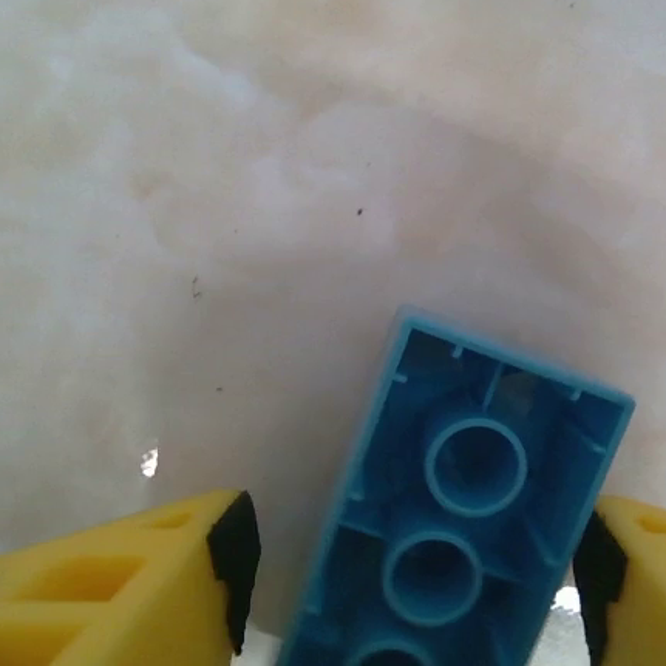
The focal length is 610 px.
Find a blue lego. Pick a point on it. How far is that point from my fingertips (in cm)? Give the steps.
Where the fingertips would meet: at (415, 522), depth: about 9.4 cm
Blue lego: at (487, 448), depth: about 8.8 cm
Ahead = object depth - fingertip depth = 8.8 - 9.4 = -0.6 cm
Right of the fingertips: about 1.0 cm
Down from the fingertips: about -1.3 cm
Straight-line distance = sqrt(ahead^2 + right^2 + down^2) = sqrt((-0.6)^2 + 1.0^2 + (-1.3)^2) = 1.7 cm
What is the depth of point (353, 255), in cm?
9.6
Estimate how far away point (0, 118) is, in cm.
9.2
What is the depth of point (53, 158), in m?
0.093
